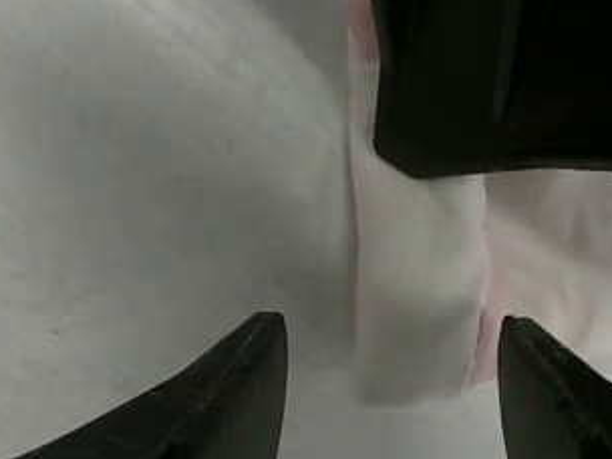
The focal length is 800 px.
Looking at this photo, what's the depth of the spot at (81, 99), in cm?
15.7 cm
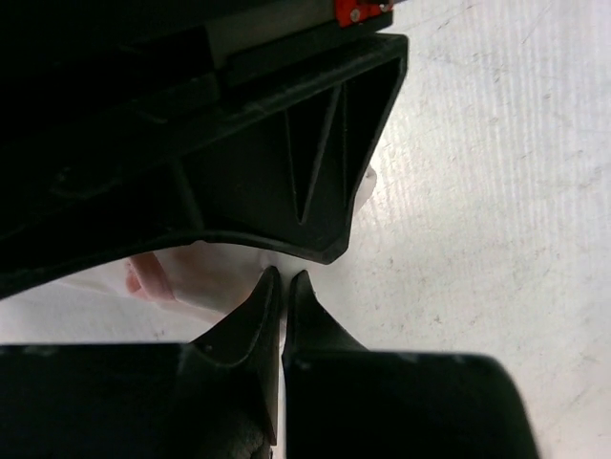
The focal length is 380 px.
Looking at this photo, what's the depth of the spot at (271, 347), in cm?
7.4 cm
